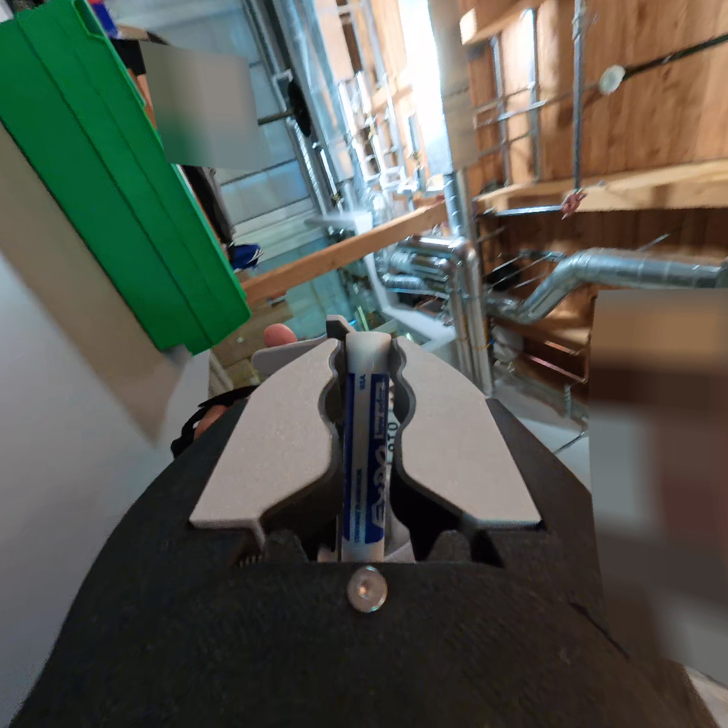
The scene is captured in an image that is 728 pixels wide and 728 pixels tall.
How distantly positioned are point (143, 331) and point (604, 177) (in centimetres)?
297.3

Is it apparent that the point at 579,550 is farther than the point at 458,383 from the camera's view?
No

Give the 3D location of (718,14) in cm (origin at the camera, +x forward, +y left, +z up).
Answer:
(157.3, -174.8, 172.0)

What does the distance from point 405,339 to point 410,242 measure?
342.2 cm

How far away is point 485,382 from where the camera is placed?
3.252 metres

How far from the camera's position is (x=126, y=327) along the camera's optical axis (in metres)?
0.310

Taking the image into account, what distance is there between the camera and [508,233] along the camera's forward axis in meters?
3.371

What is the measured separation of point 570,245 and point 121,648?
3497 millimetres

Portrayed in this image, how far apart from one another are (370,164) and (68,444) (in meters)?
5.176

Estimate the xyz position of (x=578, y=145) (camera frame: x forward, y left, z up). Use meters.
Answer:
(1.868, -1.245, 1.261)

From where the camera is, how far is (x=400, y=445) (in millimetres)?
79

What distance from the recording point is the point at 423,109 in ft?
8.192

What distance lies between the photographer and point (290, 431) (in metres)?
0.084

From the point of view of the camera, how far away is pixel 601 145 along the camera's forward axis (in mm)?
2284

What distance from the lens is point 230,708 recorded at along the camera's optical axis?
0.040 meters

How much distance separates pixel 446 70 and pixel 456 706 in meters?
3.067

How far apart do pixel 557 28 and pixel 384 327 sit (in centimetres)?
301.6

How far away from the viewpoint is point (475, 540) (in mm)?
63

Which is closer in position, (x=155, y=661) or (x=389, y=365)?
(x=155, y=661)

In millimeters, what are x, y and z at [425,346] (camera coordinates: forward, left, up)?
(3589, -681, 197)

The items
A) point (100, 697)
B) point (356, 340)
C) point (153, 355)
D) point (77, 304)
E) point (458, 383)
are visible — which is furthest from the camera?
point (153, 355)

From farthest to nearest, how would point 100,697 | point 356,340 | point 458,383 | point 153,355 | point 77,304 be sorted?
point 153,355 → point 77,304 → point 356,340 → point 458,383 → point 100,697
